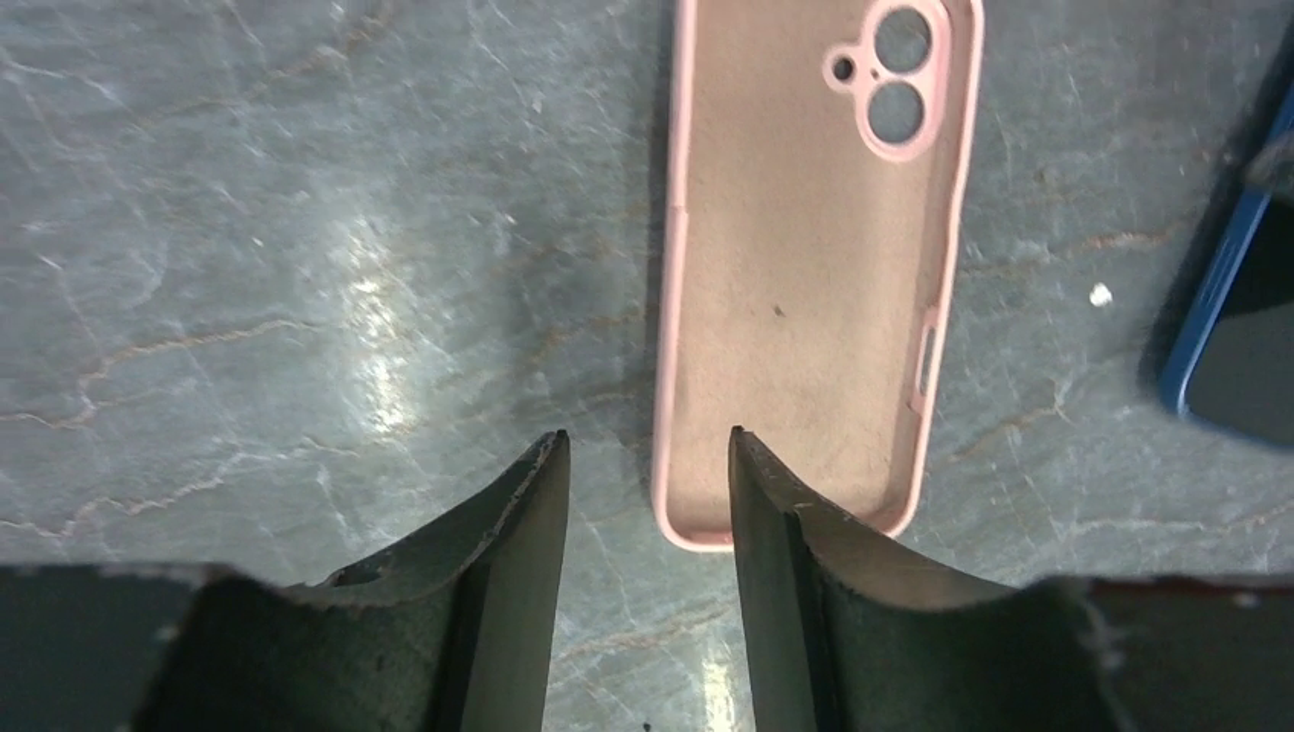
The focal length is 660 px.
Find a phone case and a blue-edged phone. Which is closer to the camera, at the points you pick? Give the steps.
Phone case: at (815, 199), depth ≈ 17.4 cm
Blue-edged phone: at (1229, 372), depth ≈ 20.2 cm
Compare the depths: 17.4 < 20.2
Answer: phone case
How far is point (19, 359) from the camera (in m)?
0.15
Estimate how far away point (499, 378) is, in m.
0.17
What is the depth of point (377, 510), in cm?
17.1
